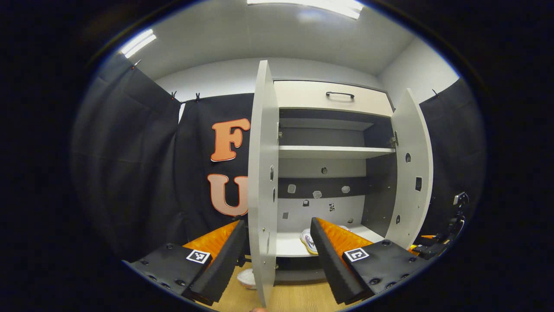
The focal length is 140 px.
Q: how far is the surface at (327, 205) from the surface at (259, 246) in real life
Use cm.
A: Straight line: 61.7 cm.
Q: What's the depth of the surface at (259, 246) in this frame in cm?
A: Roughly 17.2 cm from the viewpoint.
Q: Quick one: the surface at (350, 89) nearer the lens than the surface at (357, 243)?
A: No.
Q: Using depth, how far is the surface at (231, 179) from the surface at (357, 243) in cm?
A: approx 82.6 cm
Q: what depth is the surface at (327, 205) at
Use cm.
A: Its depth is about 68.9 cm.
Q: Depth to the surface at (340, 108), please. Use cm.
A: 48.5 cm.
Q: I want to know how far the surface at (269, 199) is from the camera. Use cm.
A: Close to 26.2 cm.
